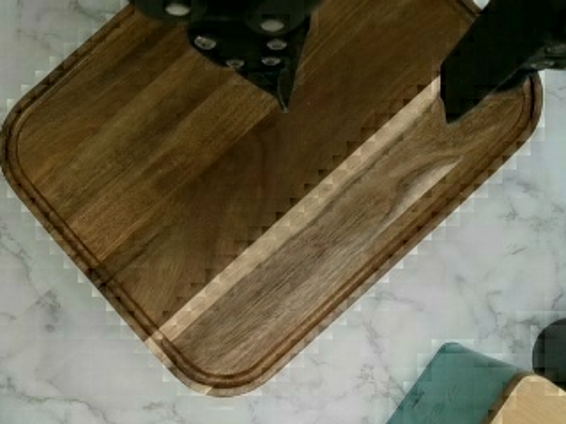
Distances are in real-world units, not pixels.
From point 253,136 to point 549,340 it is 29 cm.
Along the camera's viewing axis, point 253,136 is 45 cm out.
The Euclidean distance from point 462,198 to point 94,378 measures 34 cm.
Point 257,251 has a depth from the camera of 44 cm.
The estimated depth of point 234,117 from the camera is 45 cm.
